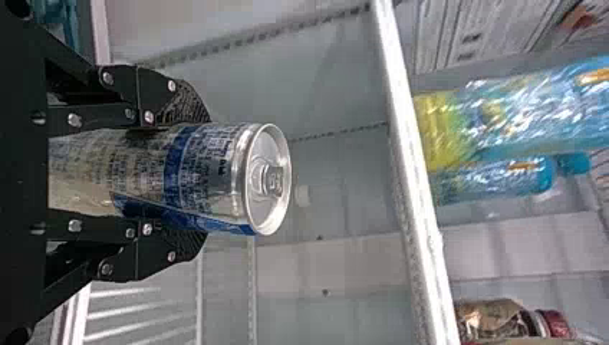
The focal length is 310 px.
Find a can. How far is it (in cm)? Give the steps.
Pixel: (178, 176)
Edges: (170, 128), (170, 224)
Size in pixels = 224 − 128 = 96 px
Physical size ≈ 4.2 cm
Distance = focal length × physical size / size in pixels = 310 × 4.2 / 96 = 13.6 cm
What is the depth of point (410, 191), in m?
0.198
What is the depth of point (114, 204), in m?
0.139
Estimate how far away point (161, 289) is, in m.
0.353
